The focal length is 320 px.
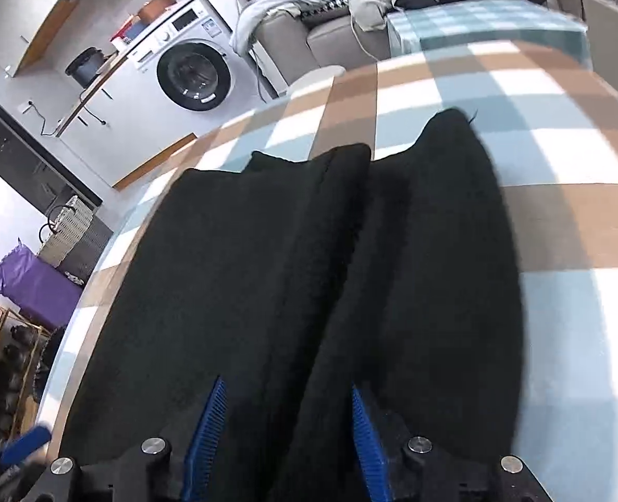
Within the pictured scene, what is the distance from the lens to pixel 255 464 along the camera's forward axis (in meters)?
0.104

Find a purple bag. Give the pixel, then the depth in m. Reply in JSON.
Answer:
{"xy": [36, 286], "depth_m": 1.189}

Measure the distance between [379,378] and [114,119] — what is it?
9.793ft

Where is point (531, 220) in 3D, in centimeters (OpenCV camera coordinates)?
(12.8, -2.4, 15.0)

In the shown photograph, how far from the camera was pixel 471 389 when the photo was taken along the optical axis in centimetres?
10.2

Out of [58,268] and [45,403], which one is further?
[58,268]

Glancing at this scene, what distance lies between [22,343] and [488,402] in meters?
1.822

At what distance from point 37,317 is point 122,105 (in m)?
1.823

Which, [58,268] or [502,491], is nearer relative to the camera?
[502,491]

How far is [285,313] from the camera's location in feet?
0.460

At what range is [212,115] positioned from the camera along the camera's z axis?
2.064 m

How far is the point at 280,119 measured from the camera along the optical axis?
1.301 feet

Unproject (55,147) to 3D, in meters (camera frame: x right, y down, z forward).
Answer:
(-2.525, -1.219, 2.378)

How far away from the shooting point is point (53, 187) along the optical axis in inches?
99.59

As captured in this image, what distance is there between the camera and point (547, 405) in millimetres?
93

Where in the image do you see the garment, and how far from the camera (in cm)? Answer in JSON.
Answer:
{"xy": [427, 270], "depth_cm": 13.8}

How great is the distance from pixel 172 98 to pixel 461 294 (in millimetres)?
2348

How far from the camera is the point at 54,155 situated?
7.816 feet

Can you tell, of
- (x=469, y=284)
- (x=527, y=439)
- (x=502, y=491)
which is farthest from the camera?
(x=469, y=284)
